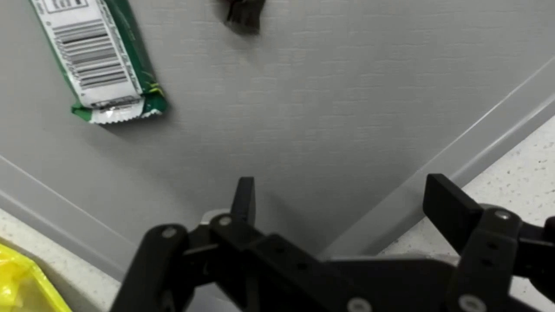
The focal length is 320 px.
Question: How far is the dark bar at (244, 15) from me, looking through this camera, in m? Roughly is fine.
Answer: 0.16 meters

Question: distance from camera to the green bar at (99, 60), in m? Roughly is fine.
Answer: 0.16 meters

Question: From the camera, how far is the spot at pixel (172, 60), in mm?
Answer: 185 millimeters

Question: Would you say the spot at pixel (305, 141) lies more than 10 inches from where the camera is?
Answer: no

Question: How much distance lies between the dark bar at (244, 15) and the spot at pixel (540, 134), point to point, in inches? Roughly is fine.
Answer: 8 inches

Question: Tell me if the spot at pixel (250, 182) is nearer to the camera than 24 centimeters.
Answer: yes

